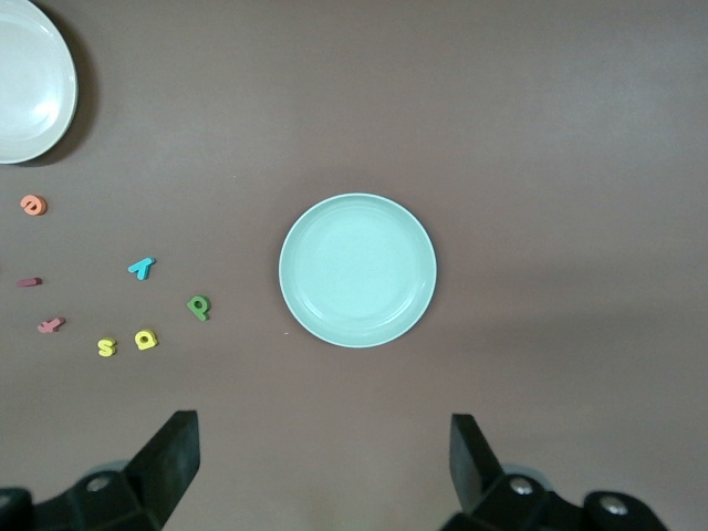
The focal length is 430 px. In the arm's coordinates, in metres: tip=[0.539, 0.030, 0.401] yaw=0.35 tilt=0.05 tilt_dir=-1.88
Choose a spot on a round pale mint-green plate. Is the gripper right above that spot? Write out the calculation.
Round pale mint-green plate: pixel (357, 254)
Spot straight below the gripper: (355, 264)
Error right in the picture: about 0.002 m
Error up in the picture: about 0.012 m
Picture right, in the arm's axes = (cos(yaw), sin(yaw)) = (cos(0.35), sin(0.35)) = (0.939, 0.343)
Picture up, in the arm's axes = (-sin(yaw), cos(yaw)) = (-0.343, 0.939)
Move = error right * picture right + error up * picture up = 0.002 * (0.939, 0.343) + 0.012 * (-0.343, 0.939) = (-0.002, 0.012) m
Target = tip + move = (0.539, 0.030) + (-0.002, 0.012) = (0.537, 0.042) m
Length of the move = sqrt((-0.002)^2 + 0.012^2) = 0.012 m
Lined up (within 0.02 m)? 0.012 < 0.02, so yes
